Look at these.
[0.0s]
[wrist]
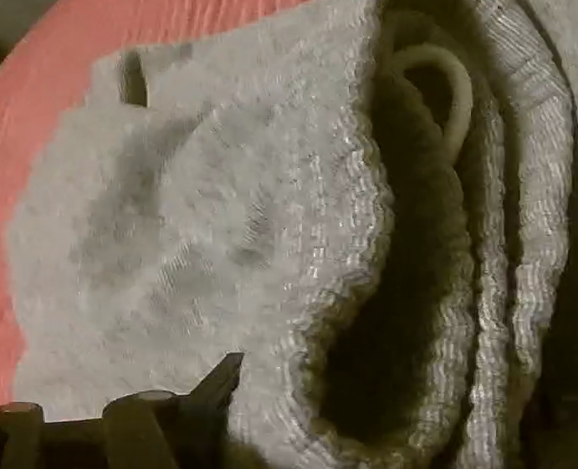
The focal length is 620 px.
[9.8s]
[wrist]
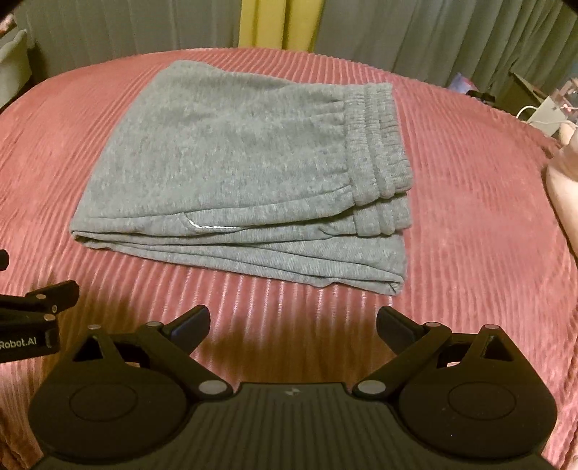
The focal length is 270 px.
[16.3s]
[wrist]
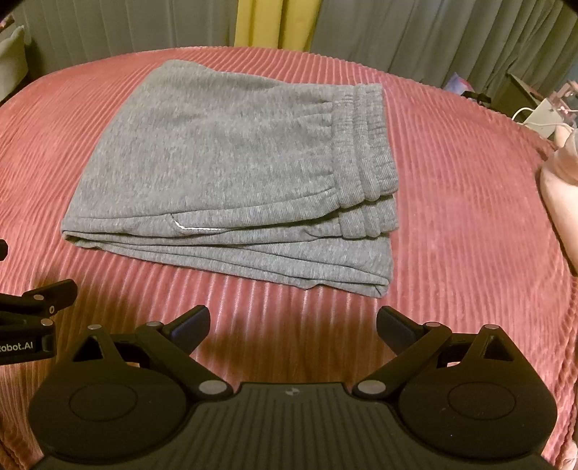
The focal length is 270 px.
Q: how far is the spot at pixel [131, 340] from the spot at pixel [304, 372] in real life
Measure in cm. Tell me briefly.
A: roughly 13.3 cm
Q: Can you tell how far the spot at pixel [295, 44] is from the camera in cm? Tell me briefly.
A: Estimated at 81.6 cm.
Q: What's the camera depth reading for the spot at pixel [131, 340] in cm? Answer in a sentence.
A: That's 7.1 cm.
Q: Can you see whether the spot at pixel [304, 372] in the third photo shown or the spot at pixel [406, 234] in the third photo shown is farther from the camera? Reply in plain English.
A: The spot at pixel [406, 234] in the third photo shown, by depth.
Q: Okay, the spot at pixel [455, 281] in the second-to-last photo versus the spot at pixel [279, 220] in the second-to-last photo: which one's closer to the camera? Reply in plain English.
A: Going with the spot at pixel [279, 220] in the second-to-last photo.
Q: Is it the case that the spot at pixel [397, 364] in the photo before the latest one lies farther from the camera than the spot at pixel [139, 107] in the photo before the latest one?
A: nope
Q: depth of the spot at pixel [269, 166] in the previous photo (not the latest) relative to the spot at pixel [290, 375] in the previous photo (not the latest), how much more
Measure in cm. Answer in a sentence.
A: The gap is 3.7 cm.
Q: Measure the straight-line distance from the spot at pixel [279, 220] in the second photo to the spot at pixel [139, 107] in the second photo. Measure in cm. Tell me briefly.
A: Somewhere around 19.3 cm.
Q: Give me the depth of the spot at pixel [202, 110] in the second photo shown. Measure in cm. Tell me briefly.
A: Somewhere near 23.2 cm.
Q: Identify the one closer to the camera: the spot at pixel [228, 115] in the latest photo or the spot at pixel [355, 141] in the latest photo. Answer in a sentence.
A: The spot at pixel [355, 141] in the latest photo is the nearer one.
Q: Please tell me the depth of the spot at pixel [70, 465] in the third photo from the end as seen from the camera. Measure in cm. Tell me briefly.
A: 8.6 cm.
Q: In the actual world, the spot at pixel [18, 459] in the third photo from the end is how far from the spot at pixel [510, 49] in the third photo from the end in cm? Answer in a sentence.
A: I get 13.8 cm.
